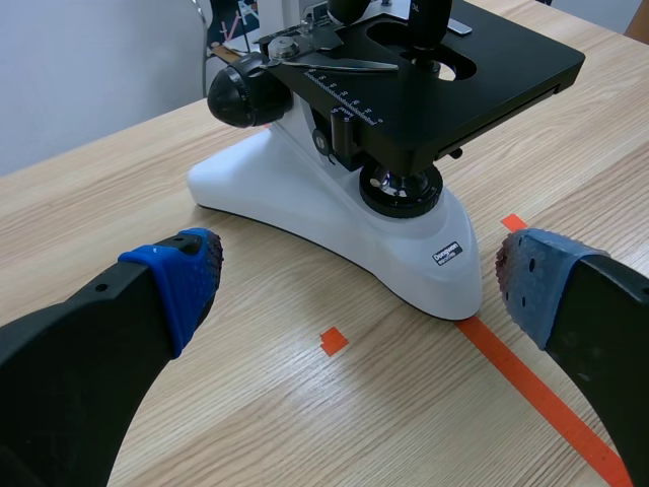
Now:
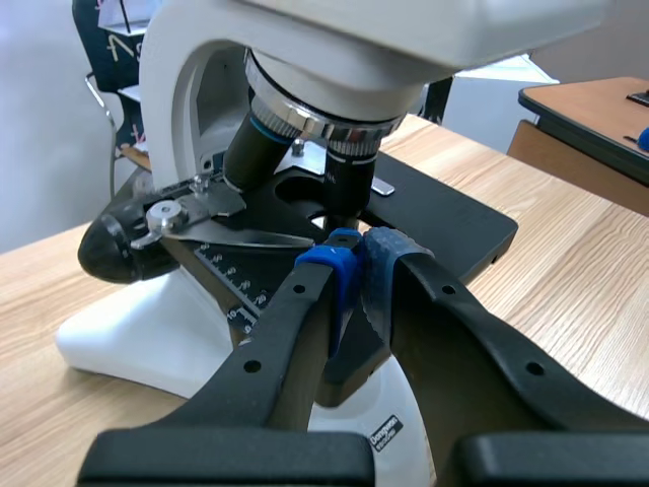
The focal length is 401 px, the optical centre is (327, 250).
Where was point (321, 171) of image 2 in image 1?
[407, 16]
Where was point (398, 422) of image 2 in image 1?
[458, 247]
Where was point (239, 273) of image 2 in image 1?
[339, 87]
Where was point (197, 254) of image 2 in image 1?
[307, 74]
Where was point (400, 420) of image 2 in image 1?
[460, 246]
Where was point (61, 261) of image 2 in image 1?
[179, 131]
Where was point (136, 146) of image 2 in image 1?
[225, 44]
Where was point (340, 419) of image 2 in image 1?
[410, 239]
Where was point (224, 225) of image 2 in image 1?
[326, 56]
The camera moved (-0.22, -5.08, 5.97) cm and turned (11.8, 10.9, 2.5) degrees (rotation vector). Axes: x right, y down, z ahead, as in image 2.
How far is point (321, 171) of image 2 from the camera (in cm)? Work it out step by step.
Same point in image 1: (407, 16)
Lens distortion: small
Without the rotation = (407, 16) rotated by (-11.8, -10.9, -2.5) degrees = (318, 118)
Parallax in y = 118 - 171 = -53 px
Pixels from centre = 118 - 250 = -132 px
Depth = (focal length · move down - pixels from centre · move ahead) / parallax = (401 · (-5.08) - (-132) · 5.97) / (-53) = (-2037.08 - (-788.04)) / (-53) = -1249.04 / (-53) = 23.6 cm
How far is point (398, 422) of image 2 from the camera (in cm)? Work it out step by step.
Same point in image 1: (458, 247)
Lens distortion: small
Without the rotation = (458, 247) rotated by (-11.8, -10.9, -2.5) degrees = (381, 325)
Parallax in y = 325 - 422 = -97 px
Pixels from centre = 325 - 250 = 75 px
Depth = (focal length · move down - pixels from centre · move ahead) / parallax = (401 · (-5.08) - 75 · 5.97) / (-97) = (-2037.08 - 447.75) / (-97) = -2484.83 / (-97) = 25.6 cm
